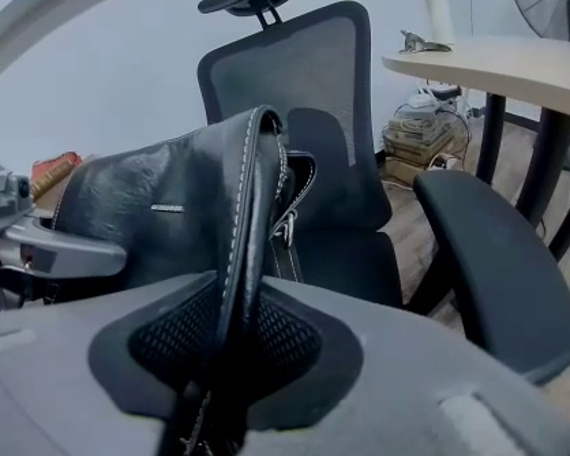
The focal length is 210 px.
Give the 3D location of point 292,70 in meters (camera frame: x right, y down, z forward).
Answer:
(0.038, -0.385, 0.424)

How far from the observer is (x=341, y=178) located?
458mm

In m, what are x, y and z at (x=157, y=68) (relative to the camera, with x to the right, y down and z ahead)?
(-0.460, -0.590, 0.518)

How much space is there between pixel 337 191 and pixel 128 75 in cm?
84.1

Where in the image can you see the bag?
(150, 200)

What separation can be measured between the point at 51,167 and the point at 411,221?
140.2 cm

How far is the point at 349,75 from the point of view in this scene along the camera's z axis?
38.7 cm

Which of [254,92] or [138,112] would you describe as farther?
[138,112]

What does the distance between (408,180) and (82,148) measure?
5.350 feet

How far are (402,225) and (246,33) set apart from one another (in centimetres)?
108.4

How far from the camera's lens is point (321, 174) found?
47.2 centimetres

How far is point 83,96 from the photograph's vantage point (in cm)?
43.4

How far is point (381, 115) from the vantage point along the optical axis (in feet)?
3.55

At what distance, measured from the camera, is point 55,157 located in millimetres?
468

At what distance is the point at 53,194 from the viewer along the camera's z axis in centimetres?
30.9

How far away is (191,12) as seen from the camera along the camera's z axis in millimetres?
444

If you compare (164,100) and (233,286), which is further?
(164,100)

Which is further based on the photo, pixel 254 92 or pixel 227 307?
pixel 254 92
